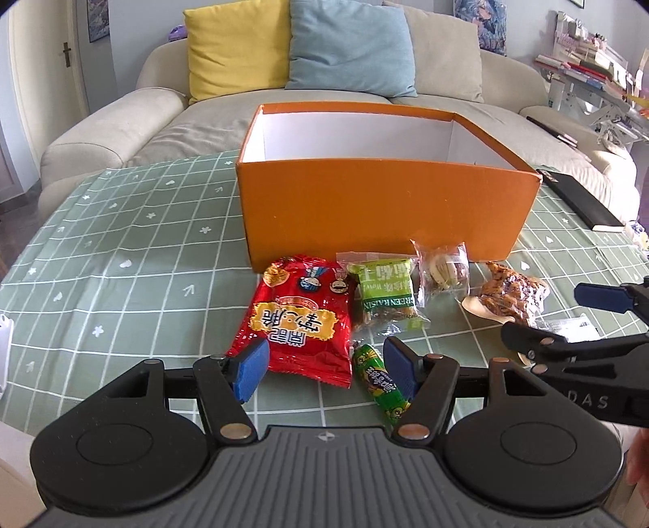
Operator: Check the photo: how much farther is point x=523, y=120 than point x=259, y=327? A rough figure will do. Reply in plain English.
Robot: I'd say 672 mm.
Operator: Estimate depth: point x=102, y=305. A rough figure will do. Reply in plain English.
Robot: It's about 256 mm away.
Operator: Work out how far point x=207, y=288 is from the camera's viewpoint. A rough figure will do. Reply in plain English.
Robot: Maybe 279 mm.
Operator: Please compare point x=301, y=421 and point x=151, y=490 and say which is nearer to the camera. Reply in plain English.
Robot: The closer one is point x=151, y=490.
Operator: From the viewpoint of this shot, is point x=460, y=96 under 2000 mm away?
Robot: yes
Operator: Taking depth into account, what's the distance between point x=460, y=96 and point x=301, y=421? A rough figure will do. Reply in plain English.
Robot: About 1233 mm, straight-line.
Operator: In three-dimensional space, how far apart are point x=102, y=305 and point x=523, y=120? A rough figure will do. Reply in plain English.
Robot: 1350 mm
Operator: Taking depth into account, what's the distance between point x=151, y=490 and point x=207, y=288? A rough figure will do. Reply in plain English.
Robot: Around 256 mm.
